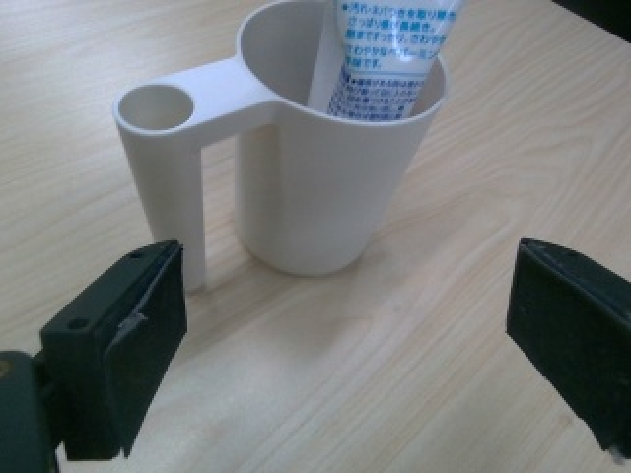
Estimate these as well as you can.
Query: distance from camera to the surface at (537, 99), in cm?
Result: About 33.8 centimetres from the camera.
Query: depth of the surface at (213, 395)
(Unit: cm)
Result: It's 16.8 centimetres away.
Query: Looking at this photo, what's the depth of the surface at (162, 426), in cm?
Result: Maybe 15.8 centimetres.
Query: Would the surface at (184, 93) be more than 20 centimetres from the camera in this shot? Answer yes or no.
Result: no
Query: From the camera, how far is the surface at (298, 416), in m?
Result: It's 0.169 metres away.
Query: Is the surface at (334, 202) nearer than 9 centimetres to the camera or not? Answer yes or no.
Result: no
